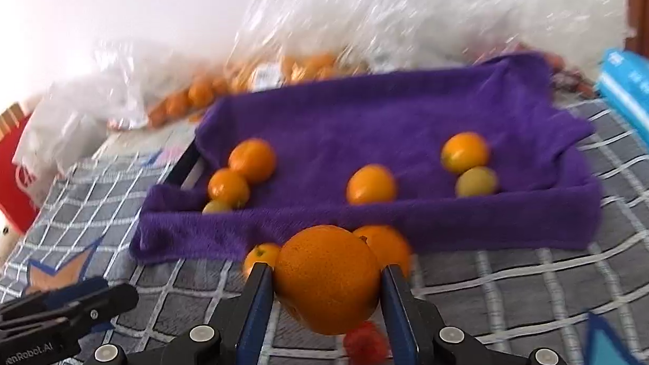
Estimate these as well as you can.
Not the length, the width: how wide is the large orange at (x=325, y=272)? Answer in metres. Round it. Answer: Best guess: 0.04 m.
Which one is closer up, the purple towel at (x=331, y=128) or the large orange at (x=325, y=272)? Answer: It looks like the large orange is nearer.
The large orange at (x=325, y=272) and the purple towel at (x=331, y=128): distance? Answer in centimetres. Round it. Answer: They're about 24 cm apart.
